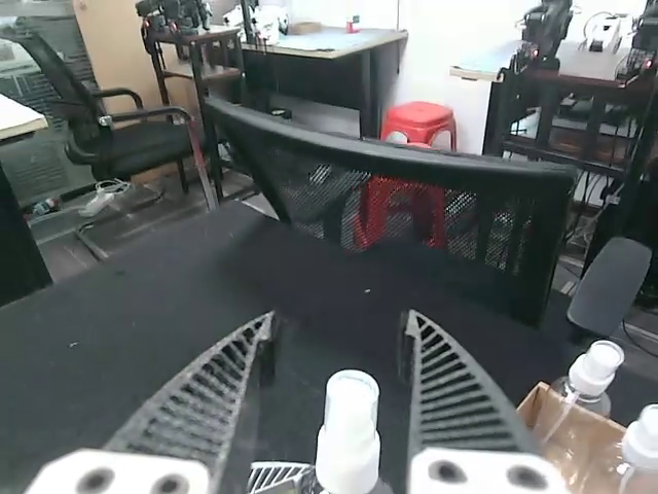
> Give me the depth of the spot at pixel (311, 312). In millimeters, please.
523 mm.
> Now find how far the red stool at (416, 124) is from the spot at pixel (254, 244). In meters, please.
Best guess: 1.641 m.
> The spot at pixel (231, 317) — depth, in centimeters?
It's 52.5 cm away.
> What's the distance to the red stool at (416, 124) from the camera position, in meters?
2.099 m from the camera.
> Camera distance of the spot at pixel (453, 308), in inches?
20.2 in.
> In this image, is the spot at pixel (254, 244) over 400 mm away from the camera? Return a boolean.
True
